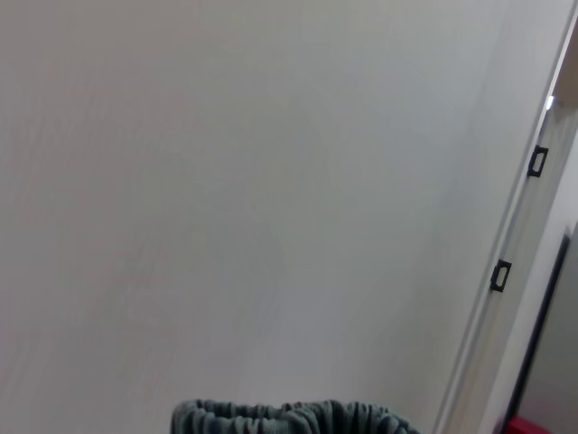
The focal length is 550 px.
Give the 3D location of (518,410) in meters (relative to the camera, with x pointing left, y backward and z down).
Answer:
(-0.877, -2.062, 0.706)

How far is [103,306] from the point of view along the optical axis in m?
0.380

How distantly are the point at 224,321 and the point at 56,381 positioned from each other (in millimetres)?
158

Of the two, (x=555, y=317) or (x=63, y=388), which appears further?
(x=555, y=317)

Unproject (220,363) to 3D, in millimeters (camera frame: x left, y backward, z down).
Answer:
(55, -502, 129)

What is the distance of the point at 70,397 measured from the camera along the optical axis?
1.241 ft

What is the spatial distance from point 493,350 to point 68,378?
1.497m

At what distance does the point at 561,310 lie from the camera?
2.054 metres

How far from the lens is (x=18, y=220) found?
1.042ft

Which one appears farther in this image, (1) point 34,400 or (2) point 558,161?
(2) point 558,161

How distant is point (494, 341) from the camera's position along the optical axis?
1.635m

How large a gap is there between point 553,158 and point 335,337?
124.2cm

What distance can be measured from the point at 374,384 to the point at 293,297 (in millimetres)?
324

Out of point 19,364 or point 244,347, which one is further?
point 244,347

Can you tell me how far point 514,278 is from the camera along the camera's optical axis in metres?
1.644

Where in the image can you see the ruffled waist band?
[289, 419]

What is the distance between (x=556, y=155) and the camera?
164.1cm

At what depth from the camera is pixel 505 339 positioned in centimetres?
162.5
